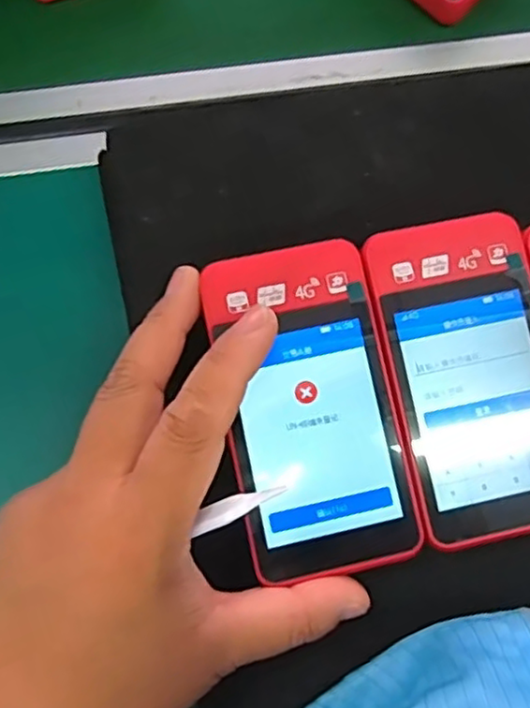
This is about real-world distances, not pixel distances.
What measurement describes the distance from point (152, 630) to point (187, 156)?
0.182 meters

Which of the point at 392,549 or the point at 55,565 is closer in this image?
the point at 55,565

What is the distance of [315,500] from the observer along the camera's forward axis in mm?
237

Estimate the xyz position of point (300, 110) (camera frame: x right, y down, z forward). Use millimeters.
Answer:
(15, -103, 278)

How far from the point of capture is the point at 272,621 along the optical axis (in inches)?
8.71

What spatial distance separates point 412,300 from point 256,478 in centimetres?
8.7

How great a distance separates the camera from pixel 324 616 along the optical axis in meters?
0.226

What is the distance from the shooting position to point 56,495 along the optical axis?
0.702 ft

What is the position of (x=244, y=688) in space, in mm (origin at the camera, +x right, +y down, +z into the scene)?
(-7, 123, 245)

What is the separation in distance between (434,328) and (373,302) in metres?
0.025

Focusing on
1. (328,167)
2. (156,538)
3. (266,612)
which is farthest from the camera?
(328,167)

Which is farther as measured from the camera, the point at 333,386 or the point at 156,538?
the point at 333,386

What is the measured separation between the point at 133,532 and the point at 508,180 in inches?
7.96

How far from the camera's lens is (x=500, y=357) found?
24.2 cm

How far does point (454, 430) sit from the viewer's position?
239mm

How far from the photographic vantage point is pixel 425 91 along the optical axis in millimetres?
287

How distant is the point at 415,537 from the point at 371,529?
16 millimetres

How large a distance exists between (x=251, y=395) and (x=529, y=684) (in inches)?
4.95

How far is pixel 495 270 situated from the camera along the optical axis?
244 mm

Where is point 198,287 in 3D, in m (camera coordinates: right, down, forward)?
(-0.024, -0.025, 0.247)

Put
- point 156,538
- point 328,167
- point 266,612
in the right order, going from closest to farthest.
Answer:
point 156,538, point 266,612, point 328,167

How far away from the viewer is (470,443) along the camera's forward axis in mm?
238

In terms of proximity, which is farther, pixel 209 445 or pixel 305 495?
pixel 305 495
